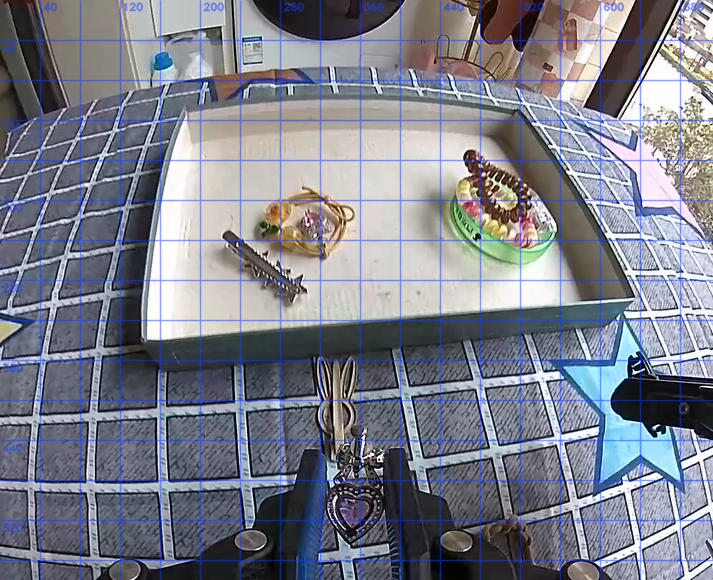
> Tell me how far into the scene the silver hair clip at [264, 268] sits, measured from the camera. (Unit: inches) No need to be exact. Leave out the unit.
9
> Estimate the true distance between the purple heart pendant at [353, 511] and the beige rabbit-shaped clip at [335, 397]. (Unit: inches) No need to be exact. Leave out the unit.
4
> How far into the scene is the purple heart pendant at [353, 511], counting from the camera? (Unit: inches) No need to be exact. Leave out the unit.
4
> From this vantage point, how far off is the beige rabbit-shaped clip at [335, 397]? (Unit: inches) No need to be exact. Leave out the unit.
8
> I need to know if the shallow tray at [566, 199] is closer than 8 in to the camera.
No
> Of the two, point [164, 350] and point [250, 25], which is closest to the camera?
point [164, 350]
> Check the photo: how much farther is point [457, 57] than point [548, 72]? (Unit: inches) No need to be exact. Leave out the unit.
17
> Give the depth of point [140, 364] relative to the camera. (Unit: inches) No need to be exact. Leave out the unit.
8
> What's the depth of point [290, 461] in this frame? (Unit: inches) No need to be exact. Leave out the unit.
7
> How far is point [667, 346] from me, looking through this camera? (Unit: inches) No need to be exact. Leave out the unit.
10
